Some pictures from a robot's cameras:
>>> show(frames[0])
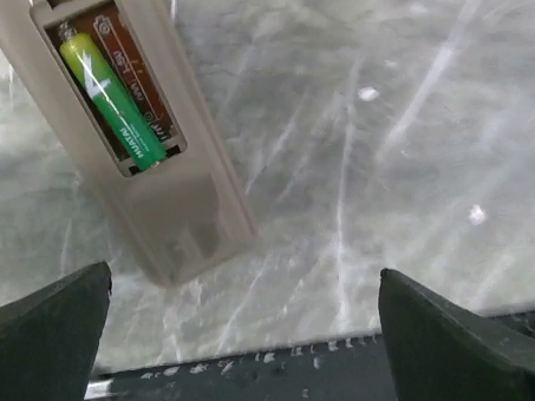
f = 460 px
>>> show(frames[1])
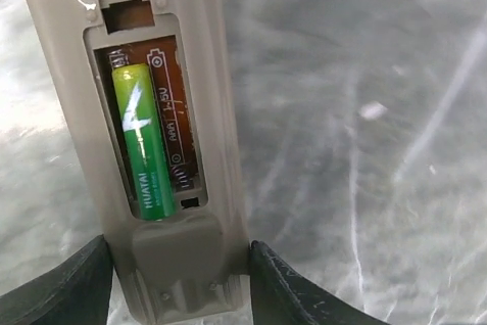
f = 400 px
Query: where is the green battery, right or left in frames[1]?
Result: left
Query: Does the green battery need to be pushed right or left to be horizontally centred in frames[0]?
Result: right
